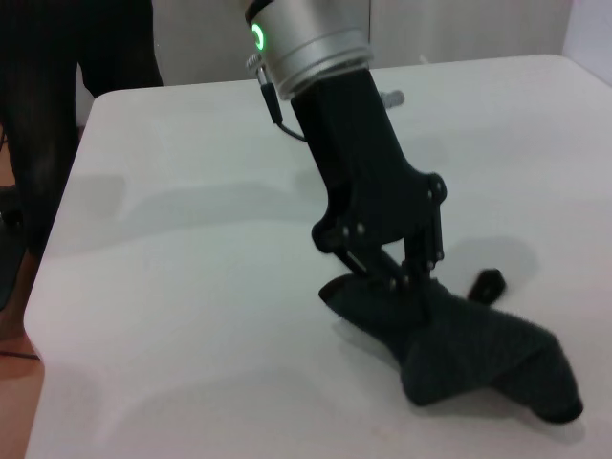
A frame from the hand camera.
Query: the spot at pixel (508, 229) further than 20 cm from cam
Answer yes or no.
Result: Yes
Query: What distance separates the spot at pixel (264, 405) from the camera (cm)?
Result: 33.1 cm
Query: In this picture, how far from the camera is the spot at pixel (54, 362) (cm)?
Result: 36.1 cm
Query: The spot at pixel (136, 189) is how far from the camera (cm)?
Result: 51.7 cm
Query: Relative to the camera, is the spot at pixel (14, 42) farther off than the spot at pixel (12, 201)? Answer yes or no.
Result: No
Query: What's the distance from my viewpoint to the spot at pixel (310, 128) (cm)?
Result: 31.2 cm
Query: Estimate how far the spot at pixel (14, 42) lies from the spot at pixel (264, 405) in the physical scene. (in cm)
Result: 98.2 cm
